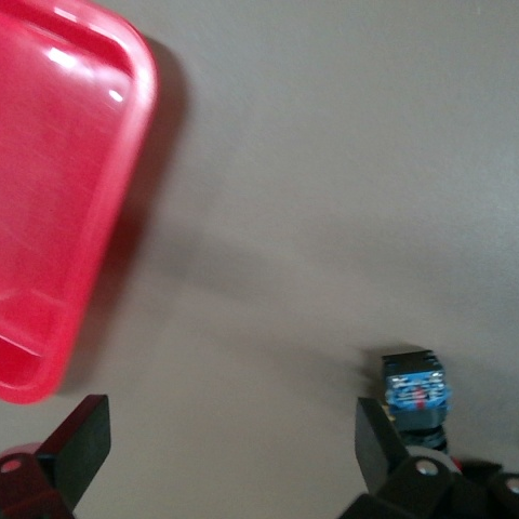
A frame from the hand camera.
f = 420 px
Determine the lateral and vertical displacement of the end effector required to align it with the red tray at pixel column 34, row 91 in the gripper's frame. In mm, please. Move the gripper 136 mm to the left and 165 mm up.
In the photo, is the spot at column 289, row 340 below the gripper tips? No.
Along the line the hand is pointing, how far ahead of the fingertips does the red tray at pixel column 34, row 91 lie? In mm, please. About 120 mm, forward only.
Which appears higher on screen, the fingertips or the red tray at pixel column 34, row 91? The red tray at pixel column 34, row 91 is higher in the photo.
